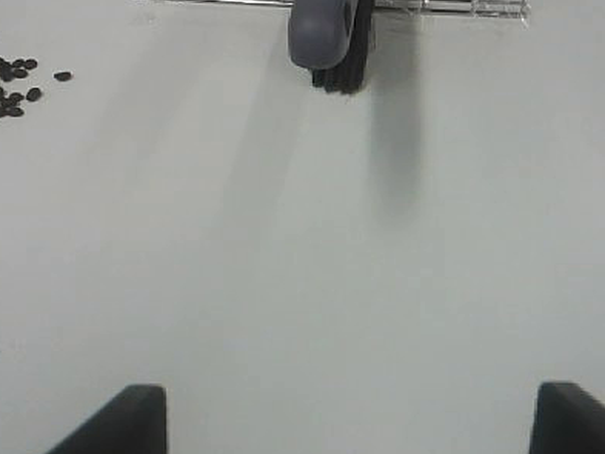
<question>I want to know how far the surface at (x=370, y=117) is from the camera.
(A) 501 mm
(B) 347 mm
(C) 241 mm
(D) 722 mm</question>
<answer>(A)</answer>
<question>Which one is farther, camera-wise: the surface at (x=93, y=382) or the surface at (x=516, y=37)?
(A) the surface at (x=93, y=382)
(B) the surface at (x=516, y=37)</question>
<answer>(B)</answer>
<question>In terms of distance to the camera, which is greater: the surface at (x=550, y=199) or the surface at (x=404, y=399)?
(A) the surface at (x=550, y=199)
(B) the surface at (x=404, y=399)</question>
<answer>(A)</answer>
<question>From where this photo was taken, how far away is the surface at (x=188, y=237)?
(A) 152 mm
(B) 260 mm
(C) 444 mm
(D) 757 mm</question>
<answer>(C)</answer>
